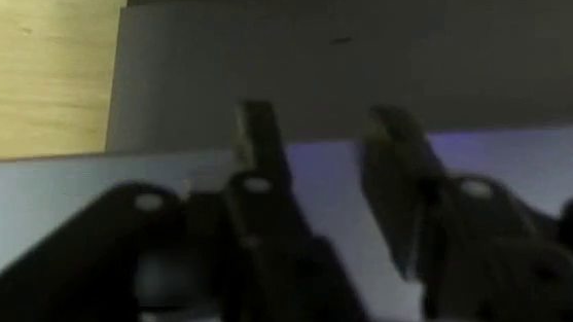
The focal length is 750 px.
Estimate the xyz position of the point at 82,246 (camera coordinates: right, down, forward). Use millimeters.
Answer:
(-29, 12, 107)

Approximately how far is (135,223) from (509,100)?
1.497 feet

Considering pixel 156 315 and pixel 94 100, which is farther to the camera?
pixel 94 100

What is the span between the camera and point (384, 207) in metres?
0.160

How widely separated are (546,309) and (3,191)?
5.25 inches

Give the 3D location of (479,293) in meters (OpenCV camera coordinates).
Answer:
(0.026, 0.018, 0.110)

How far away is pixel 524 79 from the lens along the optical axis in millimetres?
541

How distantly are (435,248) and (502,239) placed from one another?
0.022 metres

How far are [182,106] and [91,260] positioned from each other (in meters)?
0.441

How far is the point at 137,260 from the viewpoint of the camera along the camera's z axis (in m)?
0.109

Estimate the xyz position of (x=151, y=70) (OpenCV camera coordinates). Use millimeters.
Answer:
(-102, -68, 560)

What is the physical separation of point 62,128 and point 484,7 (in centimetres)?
42.6

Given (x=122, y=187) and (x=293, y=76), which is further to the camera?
(x=293, y=76)

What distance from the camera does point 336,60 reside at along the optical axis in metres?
0.557

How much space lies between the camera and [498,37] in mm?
562

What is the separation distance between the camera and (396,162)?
15.2 cm

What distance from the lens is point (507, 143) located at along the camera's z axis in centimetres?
18.3

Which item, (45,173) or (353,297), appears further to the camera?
(45,173)

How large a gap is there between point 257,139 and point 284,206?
0.028m

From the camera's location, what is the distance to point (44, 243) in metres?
0.107

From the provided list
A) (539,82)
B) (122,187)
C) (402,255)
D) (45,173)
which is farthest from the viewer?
(539,82)

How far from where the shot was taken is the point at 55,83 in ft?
2.305

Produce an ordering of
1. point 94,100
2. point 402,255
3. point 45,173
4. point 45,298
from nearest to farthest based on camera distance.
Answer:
point 45,298 → point 402,255 → point 45,173 → point 94,100
